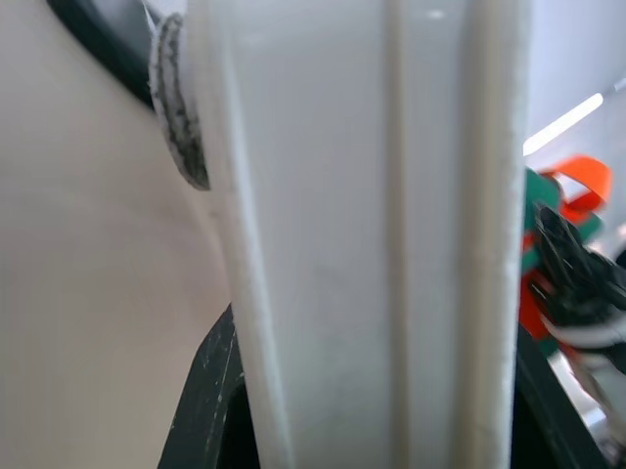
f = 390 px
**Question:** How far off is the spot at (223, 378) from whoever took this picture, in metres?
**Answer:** 0.063m.

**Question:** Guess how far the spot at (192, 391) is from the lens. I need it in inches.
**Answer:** 2.5in.

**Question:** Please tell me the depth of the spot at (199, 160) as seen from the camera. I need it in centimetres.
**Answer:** 6.2cm.

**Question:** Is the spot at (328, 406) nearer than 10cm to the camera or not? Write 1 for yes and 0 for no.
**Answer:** 1

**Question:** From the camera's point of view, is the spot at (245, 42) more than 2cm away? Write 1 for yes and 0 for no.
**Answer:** 1

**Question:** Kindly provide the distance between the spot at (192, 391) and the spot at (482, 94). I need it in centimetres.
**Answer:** 6.4cm.

